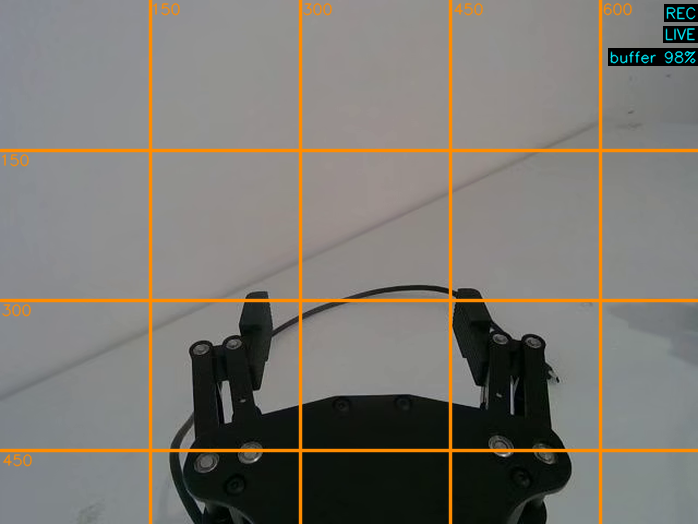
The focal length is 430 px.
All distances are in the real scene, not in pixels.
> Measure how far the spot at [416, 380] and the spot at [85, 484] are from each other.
247 millimetres
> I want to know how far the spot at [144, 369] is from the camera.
404 millimetres
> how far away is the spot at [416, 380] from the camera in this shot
309 millimetres
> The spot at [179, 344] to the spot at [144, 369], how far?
40 millimetres
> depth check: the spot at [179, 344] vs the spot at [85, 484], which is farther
the spot at [179, 344]
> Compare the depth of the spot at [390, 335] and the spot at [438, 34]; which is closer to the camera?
the spot at [390, 335]
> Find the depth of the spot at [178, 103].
387 millimetres
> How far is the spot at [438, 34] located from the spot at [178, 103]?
315 millimetres
